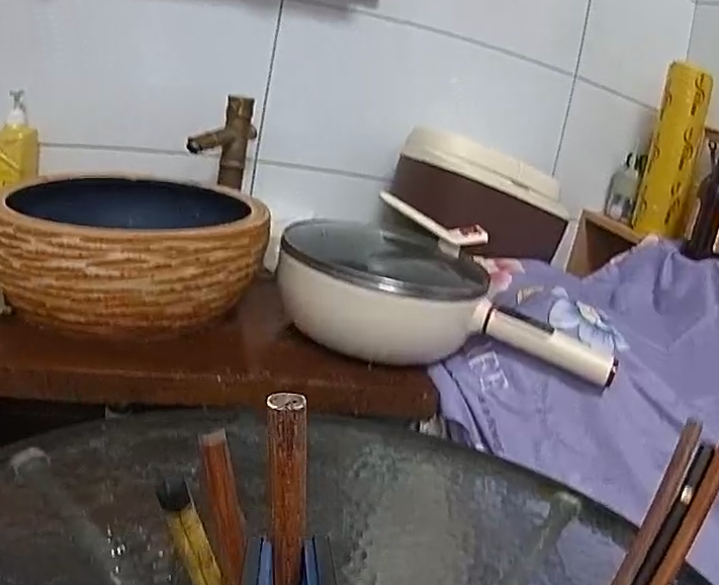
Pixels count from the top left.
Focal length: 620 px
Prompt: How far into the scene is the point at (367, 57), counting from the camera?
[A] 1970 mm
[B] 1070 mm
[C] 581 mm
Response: B

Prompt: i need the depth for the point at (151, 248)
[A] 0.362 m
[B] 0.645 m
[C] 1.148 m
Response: B

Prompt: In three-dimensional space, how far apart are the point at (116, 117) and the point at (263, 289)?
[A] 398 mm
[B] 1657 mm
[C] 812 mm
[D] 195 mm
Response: A

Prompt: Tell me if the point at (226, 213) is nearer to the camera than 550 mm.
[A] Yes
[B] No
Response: B

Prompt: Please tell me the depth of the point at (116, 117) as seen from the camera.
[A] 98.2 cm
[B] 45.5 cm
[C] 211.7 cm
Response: A

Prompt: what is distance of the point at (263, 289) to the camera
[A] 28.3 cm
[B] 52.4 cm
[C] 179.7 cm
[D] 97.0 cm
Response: D

